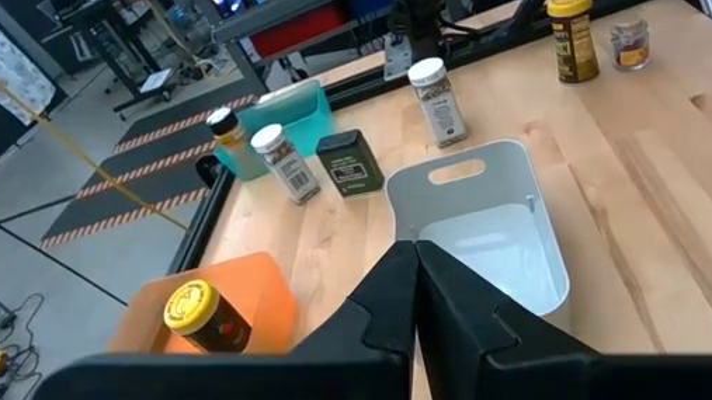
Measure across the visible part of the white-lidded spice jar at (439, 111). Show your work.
Actual size ≈ 11.2 cm
Edges: (423, 61), (451, 144)
Size in the image = √((451 − 423)² + (144 − 61)²) = 88 px
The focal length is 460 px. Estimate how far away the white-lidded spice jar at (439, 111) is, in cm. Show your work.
Depth = focal length × actual size ÷ size in the image = 460 × 11.2 ÷ 88 = 58.5 cm
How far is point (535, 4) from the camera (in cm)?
67.9
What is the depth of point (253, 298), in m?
0.510
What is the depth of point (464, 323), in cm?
6.7
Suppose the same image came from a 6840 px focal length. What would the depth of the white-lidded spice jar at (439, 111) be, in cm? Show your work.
Depth = focal length × actual size ÷ size in the image = 6840 × 11.2 ÷ 88 = 870.5 cm
